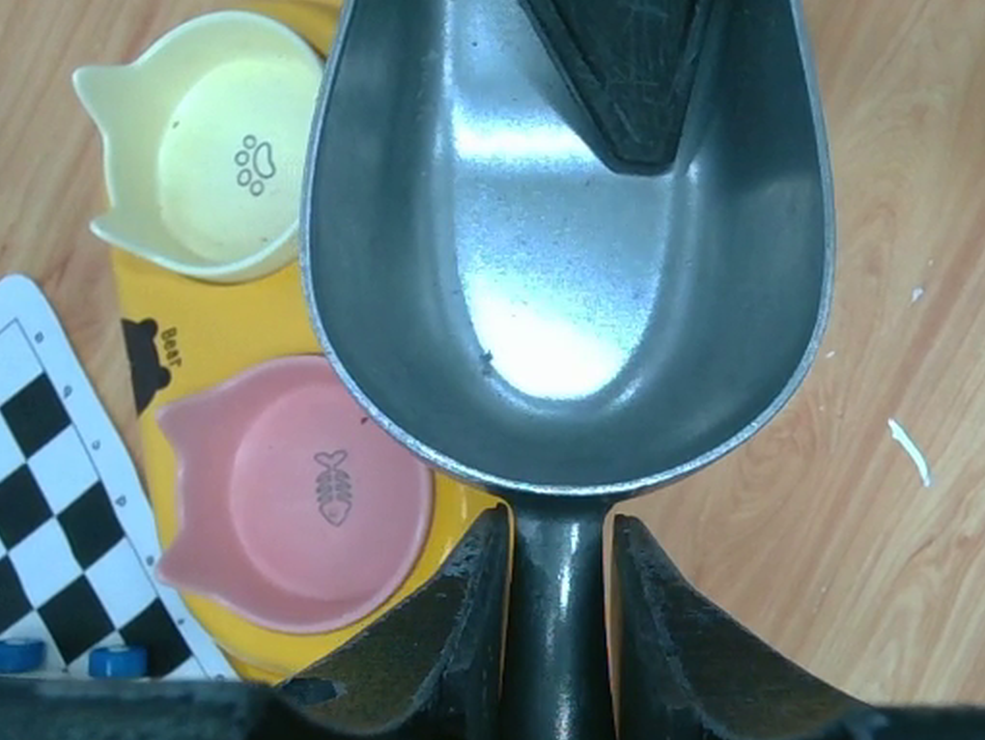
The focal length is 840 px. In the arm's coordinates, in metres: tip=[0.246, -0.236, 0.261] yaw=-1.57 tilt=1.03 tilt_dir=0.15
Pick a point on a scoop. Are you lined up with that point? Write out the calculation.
Scoop: pixel (570, 317)
Going straight down, the gripper lands at: (692, 537)
Offset right in the picture ≈ 0.001 m
Offset up in the picture ≈ 0.039 m
Picture right, in the arm's axes = (cos(yaw), sin(yaw)) = (cos(-1.57), sin(-1.57)) = (0.001, -1.000)
Picture up, in the arm's axes = (-sin(yaw), cos(yaw)) = (1.000, 0.001)
Move = offset right × picture right + offset up × picture up = 0.001 × (0.001, -1.000) + 0.039 × (1.000, 0.001) = (0.039, -0.001) m
Target = tip + move = (0.246, -0.236) + (0.039, -0.001) = (0.285, -0.237) m
Length of the move = √(0.039² + (-0.001)²) = 0.039 m
Lined up (within 0.02 m)? 0.039 ≥ 0.02, so no
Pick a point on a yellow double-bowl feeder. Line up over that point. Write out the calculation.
Yellow double-bowl feeder: pixel (308, 520)
Going straight down, the gripper lands at: (692, 537)
Offset right in the picture ≈ -0.185 m
Offset up in the picture ≈ 0.006 m
Picture right, in the arm's axes = (cos(yaw), sin(yaw)) = (cos(-1.57), sin(-1.57)) = (0.001, -1.000)
Picture up, in the arm's axes = (-sin(yaw), cos(yaw)) = (1.000, 0.001)
Move = offset right × picture right + offset up × picture up = -0.185 × (0.001, -1.000) + 0.006 × (1.000, 0.001) = (0.006, 0.185) m
Target = tip + move = (0.246, -0.236) + (0.006, 0.185) = (0.252, -0.051) m
Length of the move = √(0.006² + 0.185²) = 0.185 m
Lined up before moving (within 0.02 m)? 0.185 ≥ 0.02, so no
